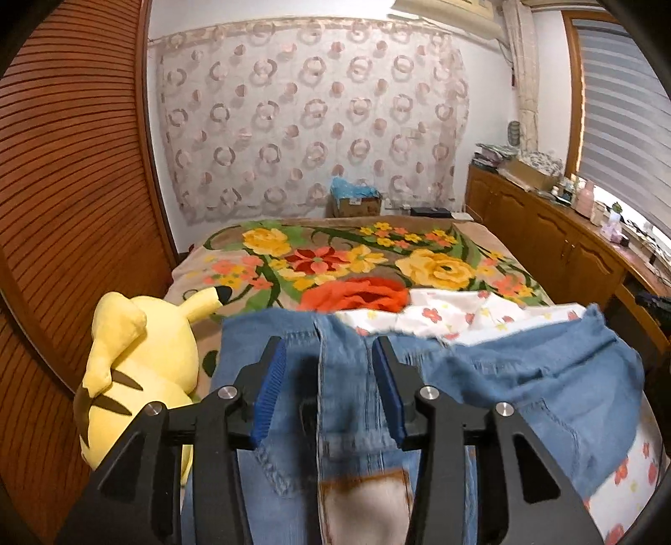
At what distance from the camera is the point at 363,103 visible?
4.906 ft

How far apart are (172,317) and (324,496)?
0.466 meters

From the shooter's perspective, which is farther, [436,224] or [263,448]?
[436,224]

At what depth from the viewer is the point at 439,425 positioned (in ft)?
0.199

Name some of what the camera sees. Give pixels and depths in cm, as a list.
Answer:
- yellow plush toy (139, 377): 32.7 cm
- cardboard box (357, 203): 168.1 cm
- white floral sheet (461, 312): 58.9 cm

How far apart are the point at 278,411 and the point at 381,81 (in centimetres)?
197.6

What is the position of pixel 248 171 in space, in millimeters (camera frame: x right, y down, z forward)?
(-575, -795, 1687)

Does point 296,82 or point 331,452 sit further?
point 296,82

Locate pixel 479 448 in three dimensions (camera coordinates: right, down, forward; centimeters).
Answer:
(4.9, 5.4, 6.1)

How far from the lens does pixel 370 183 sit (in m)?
1.853

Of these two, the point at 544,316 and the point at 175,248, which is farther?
the point at 175,248

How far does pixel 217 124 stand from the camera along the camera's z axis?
144.3 cm

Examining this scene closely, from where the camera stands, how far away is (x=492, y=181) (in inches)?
62.80

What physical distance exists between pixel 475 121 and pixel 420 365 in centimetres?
229.8

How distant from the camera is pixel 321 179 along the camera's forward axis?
1.796 metres

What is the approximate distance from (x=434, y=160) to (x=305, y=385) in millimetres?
2048

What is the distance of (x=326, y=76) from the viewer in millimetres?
1353

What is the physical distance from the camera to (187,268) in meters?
0.880
